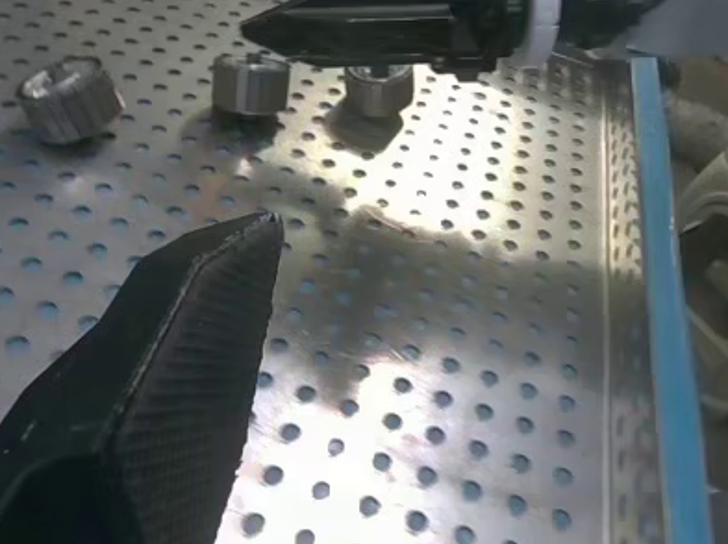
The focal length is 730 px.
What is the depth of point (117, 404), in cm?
6.1
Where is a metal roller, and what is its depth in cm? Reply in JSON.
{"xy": [71, 100], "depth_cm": 29.1}
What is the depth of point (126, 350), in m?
0.067
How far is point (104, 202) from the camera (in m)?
0.285
